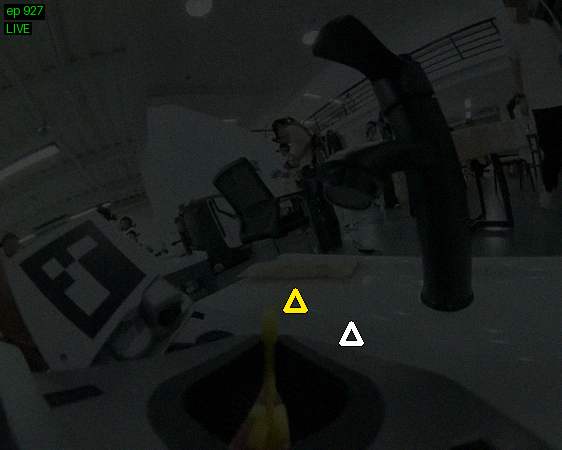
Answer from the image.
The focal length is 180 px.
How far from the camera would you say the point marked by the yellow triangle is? The camera is 8.5 inches from the point marked by the yellow triangle.
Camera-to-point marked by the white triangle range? I'd estimate 5.4 inches.
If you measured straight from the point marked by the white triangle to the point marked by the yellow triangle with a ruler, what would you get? About 3.5 inches.
